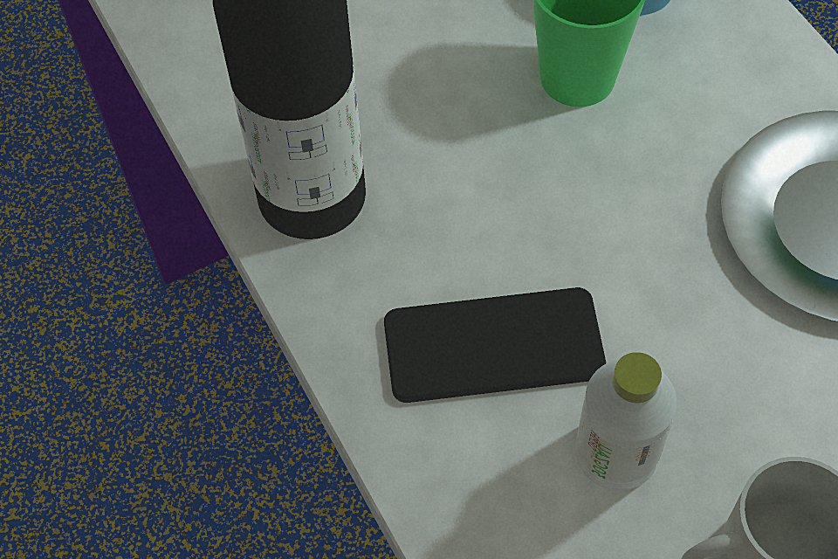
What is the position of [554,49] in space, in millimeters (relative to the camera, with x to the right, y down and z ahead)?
(107, -182, 1053)

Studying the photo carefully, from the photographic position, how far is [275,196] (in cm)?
101.2

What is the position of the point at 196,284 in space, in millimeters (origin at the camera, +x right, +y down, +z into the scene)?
(-319, 7, 1911)

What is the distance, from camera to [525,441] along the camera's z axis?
965mm

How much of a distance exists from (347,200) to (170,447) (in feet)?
2.79

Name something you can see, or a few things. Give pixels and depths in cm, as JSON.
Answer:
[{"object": "bottle", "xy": [625, 422], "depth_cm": 86.3}]

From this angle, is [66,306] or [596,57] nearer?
[596,57]

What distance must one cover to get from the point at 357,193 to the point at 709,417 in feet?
1.04

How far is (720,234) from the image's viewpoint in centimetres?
105.0

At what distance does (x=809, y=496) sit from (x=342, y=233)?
0.41m

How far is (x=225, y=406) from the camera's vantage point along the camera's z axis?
1.81 metres

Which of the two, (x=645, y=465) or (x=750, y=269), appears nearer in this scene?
(x=645, y=465)

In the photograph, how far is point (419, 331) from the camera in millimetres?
1003

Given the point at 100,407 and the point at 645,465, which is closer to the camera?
the point at 645,465

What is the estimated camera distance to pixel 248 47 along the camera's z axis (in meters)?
0.86

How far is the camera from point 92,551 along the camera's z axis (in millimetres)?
1713

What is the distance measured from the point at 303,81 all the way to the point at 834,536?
1.549 feet

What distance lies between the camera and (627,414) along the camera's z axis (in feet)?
2.82
